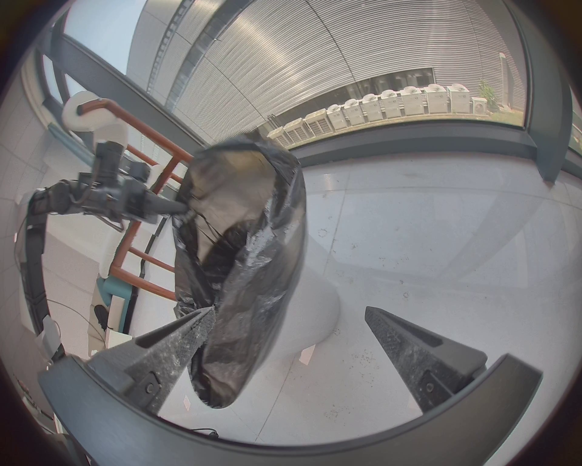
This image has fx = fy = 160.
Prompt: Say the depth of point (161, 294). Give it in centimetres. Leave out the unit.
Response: 36.2

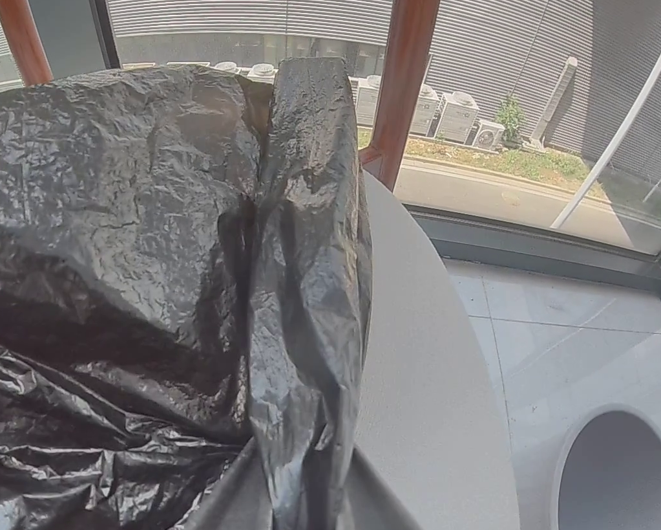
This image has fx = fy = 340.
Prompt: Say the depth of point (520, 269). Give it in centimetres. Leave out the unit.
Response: 74.4

